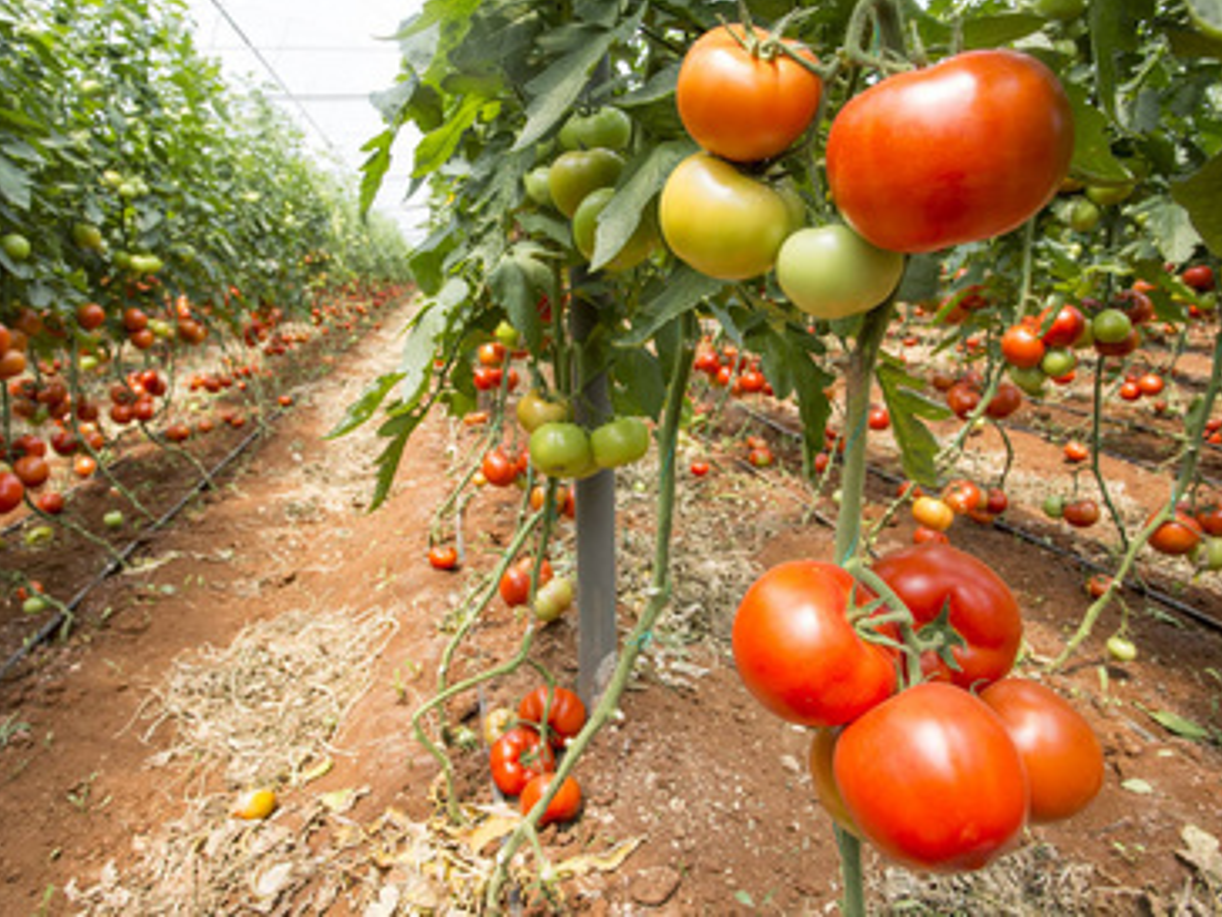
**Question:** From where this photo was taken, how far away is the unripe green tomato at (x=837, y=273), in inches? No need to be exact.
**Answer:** Somewhere near 12 in.

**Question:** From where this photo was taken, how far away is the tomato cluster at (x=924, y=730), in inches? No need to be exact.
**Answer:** Somewhere near 11 in.

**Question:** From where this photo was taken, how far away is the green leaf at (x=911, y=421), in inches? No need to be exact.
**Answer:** Somewhere near 19 in.

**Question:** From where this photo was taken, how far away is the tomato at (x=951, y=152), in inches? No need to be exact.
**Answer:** Somewhere near 10 in.

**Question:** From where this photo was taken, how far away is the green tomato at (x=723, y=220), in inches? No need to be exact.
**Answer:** Somewhere near 13 in.

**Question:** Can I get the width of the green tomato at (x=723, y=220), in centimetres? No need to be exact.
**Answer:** It's about 6 cm across.

